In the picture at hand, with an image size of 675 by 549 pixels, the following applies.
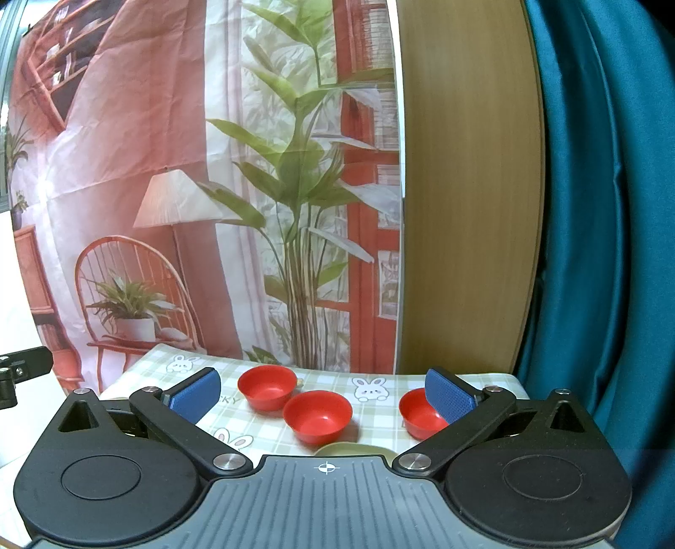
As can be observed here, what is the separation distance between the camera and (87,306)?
800 millimetres

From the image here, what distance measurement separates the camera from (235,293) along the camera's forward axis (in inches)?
29.15

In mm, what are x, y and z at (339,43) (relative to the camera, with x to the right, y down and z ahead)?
(35, -501, 469)

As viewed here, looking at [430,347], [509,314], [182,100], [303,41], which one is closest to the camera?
[303,41]

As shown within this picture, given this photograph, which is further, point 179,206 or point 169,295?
point 169,295

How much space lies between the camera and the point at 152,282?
74.8 centimetres

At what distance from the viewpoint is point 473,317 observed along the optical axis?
0.683m

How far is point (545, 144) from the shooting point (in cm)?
47.7

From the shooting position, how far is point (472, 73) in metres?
0.477

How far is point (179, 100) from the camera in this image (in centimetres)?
53.5

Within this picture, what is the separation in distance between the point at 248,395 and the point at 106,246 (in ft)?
1.822

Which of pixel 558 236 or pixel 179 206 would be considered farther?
pixel 179 206

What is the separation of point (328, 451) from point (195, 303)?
1.679ft

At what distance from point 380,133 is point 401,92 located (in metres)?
0.102

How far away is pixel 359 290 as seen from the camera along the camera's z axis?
68.1 cm

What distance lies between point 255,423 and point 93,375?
2.582 ft

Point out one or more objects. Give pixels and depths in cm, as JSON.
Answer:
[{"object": "checked tablecloth", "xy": [380, 380], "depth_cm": 68.5}]

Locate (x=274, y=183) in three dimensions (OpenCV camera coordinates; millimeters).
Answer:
(-95, -232, 607)
